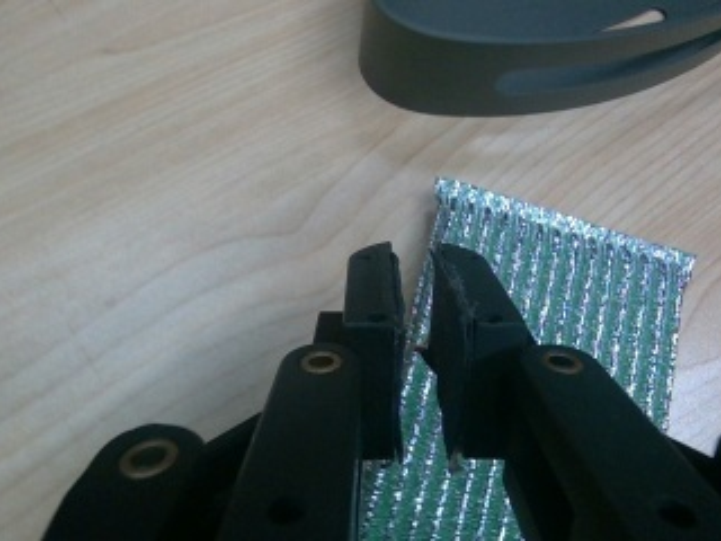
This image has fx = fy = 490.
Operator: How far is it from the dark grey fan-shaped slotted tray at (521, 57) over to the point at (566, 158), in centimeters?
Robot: 4.7cm
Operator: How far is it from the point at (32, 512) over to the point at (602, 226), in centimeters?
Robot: 21.3cm
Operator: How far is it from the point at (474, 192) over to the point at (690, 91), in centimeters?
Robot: 11.7cm
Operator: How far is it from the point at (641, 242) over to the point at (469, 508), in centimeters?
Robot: 11.1cm
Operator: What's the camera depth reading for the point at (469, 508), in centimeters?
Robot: 12.5cm
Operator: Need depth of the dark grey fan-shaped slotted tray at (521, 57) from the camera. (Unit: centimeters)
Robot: 16.6cm
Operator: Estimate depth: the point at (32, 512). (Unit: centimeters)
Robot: 14.5cm
